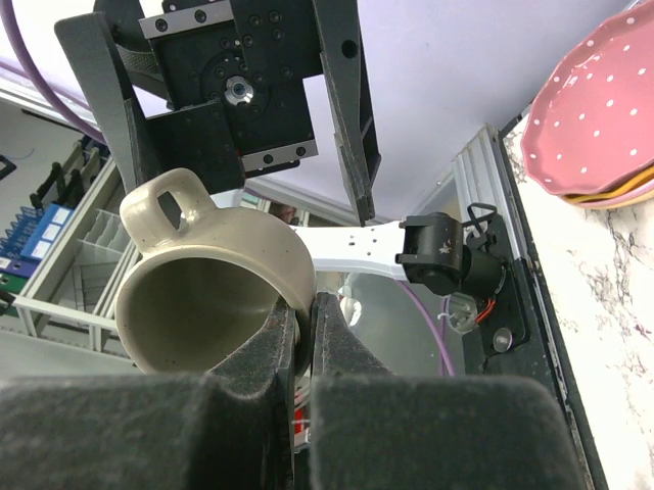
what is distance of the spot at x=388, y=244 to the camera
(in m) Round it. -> 0.49 m
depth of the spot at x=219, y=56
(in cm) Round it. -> 21 cm
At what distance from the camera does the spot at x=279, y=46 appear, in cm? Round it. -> 20 cm
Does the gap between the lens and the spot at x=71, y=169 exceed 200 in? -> No
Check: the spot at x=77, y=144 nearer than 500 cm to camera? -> Yes
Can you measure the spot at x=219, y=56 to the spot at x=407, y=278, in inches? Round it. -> 14 in
